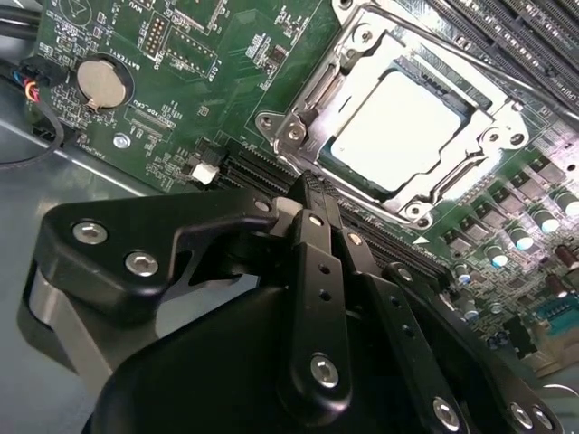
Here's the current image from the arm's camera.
Of point column 140, row 164 and the cpu cover located at column 312, row 95, the one nearer the lens is the cpu cover located at column 312, row 95.
In the real scene, point column 53, row 168 and the cpu cover located at column 312, row 95 are separated by 119 millimeters, point to point.
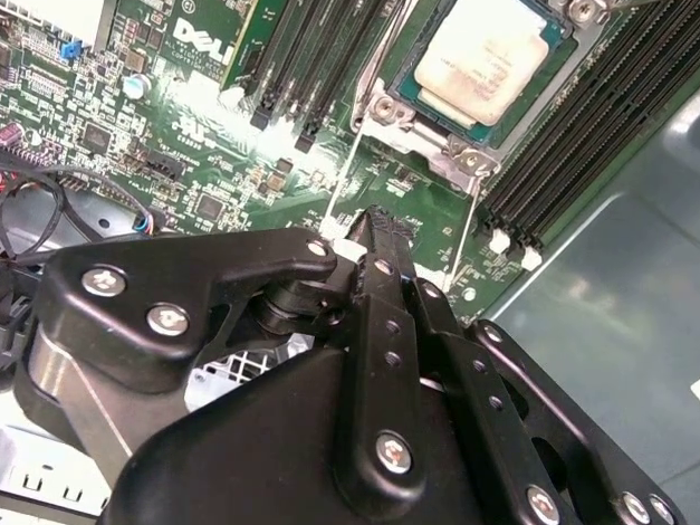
Of the cpu located at column 488, row 58 and the green circuit board located at column 216, row 174, the one nearer the lens is the cpu.
In the real scene, the green circuit board located at column 216, row 174 and the cpu located at column 488, row 58 are separated by 131 millimeters, point to point.
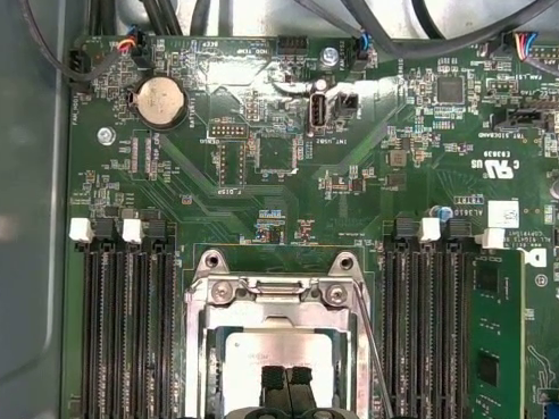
In the real scene, the green module located at column 495, row 353 and the thin locking lever located at column 374, row 360 are separated by 45 millimeters, point to point.
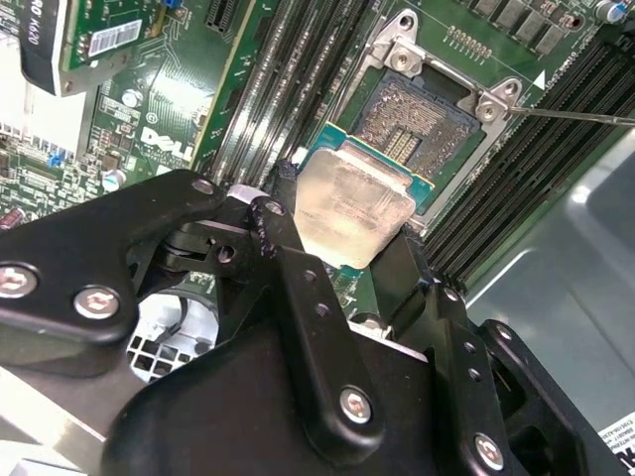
In the real scene, the cpu located at column 353, row 201 and point column 400, row 401 are separated by 77 millimeters, point to point.
